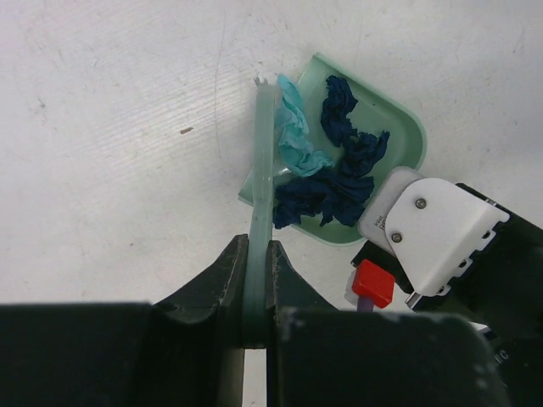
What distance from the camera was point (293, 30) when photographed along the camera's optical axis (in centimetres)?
29.2

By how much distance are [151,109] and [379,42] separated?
21.6 centimetres

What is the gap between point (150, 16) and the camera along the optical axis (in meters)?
0.28

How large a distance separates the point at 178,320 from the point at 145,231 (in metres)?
0.30

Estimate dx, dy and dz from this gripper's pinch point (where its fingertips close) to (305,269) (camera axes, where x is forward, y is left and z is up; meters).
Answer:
(0.202, -0.042, -0.048)

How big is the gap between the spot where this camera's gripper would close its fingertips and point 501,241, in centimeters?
14.1

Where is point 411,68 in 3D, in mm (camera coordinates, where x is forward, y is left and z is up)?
(311, -133, 131)

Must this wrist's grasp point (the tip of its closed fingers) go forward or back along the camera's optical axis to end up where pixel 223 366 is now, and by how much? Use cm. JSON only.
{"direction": "back", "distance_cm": 9.0}

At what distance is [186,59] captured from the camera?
28.9 centimetres

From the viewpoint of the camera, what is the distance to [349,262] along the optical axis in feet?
1.16

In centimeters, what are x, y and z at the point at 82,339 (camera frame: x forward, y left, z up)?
(3.2, 1.8, -1.3)

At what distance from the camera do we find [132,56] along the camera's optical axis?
28.4 cm

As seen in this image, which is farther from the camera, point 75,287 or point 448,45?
point 75,287

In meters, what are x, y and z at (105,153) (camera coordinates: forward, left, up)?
(0.302, 0.149, 0.049)

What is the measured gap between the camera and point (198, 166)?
31.4cm

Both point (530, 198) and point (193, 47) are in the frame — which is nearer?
point (193, 47)

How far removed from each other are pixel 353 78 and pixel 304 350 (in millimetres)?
310

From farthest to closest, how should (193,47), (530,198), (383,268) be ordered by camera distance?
(530,198) > (193,47) > (383,268)

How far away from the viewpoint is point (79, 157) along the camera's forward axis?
0.30m

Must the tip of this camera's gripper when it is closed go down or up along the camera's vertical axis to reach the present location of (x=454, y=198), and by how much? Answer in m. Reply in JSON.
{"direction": "up", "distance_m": 0.021}

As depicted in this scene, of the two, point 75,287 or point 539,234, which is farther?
point 75,287

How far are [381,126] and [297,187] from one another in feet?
0.34

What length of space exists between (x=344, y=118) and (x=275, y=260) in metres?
0.23

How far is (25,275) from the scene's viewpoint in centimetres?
32.3

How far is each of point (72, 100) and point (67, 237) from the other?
0.13m

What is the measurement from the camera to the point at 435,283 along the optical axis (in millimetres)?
169

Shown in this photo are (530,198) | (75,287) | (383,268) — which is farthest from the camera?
(530,198)
